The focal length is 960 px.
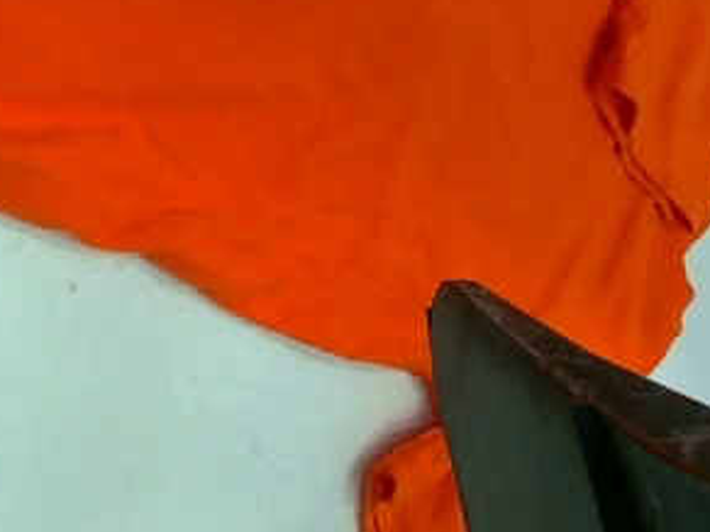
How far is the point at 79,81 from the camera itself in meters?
0.26

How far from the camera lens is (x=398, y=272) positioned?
406mm

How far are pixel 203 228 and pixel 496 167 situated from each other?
17.1 centimetres

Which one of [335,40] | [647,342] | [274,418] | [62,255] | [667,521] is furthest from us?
[647,342]

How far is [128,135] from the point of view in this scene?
0.28 metres

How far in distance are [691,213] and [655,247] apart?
1.22 inches

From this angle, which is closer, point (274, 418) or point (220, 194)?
point (220, 194)

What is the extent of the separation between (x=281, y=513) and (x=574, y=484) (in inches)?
12.41

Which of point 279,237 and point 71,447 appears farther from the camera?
point 279,237

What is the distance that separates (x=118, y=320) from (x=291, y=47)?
10.9cm

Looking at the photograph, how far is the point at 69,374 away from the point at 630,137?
33.2 centimetres

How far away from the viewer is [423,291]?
1.387 ft

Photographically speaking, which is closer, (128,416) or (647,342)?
(128,416)

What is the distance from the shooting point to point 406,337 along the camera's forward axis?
0.42 metres

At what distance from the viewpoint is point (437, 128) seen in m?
0.40

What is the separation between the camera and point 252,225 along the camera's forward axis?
33.2cm

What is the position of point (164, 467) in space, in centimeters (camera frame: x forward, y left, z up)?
(34.0, 6.8, -7.1)

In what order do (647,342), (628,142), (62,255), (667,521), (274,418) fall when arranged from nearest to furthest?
(667,521) < (62,255) < (274,418) < (628,142) < (647,342)

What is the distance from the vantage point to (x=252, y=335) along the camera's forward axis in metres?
0.35

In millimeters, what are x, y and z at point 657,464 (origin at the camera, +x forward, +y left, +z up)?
(83, -24, -16)

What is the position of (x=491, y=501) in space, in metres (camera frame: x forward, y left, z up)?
(0.126, -0.016, -0.029)

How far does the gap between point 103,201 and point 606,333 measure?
1.168 ft

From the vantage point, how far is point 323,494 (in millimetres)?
418
